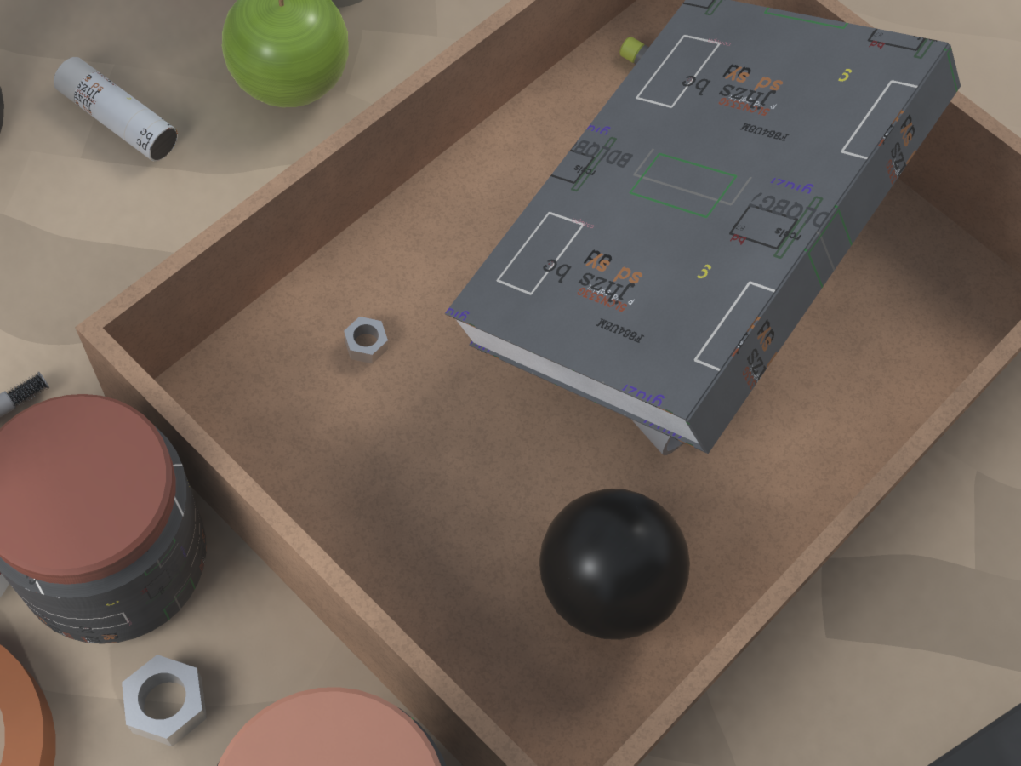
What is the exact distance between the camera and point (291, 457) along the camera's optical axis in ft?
2.20

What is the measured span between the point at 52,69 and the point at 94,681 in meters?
0.34

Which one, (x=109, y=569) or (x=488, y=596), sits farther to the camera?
(x=488, y=596)

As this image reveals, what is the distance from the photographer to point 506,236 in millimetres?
644

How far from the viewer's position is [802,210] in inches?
22.81

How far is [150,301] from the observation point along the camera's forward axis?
62.7 cm

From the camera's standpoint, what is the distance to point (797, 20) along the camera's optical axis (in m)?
0.64

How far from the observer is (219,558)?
64.8cm

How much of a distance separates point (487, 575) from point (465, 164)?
23.0 centimetres

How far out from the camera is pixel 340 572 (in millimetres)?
572

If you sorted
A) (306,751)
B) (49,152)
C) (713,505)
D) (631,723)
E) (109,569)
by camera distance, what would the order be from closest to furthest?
1. (306,751)
2. (109,569)
3. (631,723)
4. (713,505)
5. (49,152)

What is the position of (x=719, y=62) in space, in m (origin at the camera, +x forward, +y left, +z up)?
(0.649, -0.097, 0.149)

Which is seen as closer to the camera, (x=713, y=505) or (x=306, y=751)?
(x=306, y=751)

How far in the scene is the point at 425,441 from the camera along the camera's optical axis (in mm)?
678

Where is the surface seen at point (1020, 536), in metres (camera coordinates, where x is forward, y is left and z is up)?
(0.683, -0.249, -0.075)

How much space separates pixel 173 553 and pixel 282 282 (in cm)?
17.9

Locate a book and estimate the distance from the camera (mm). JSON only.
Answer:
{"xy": [705, 210], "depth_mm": 602}

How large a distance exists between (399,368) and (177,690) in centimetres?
18.6
